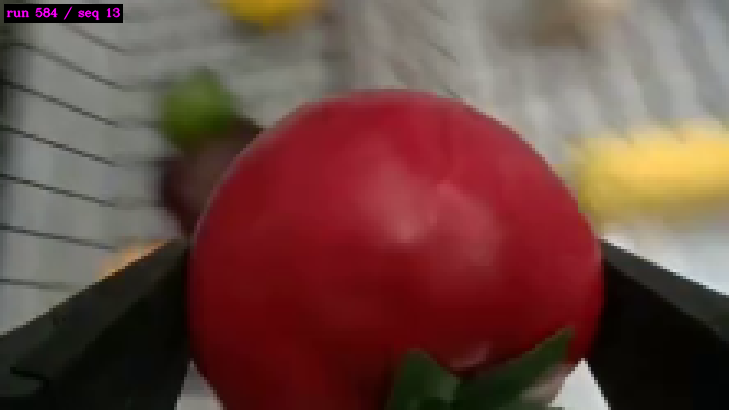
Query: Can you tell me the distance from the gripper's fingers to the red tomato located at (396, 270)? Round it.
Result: 4 cm
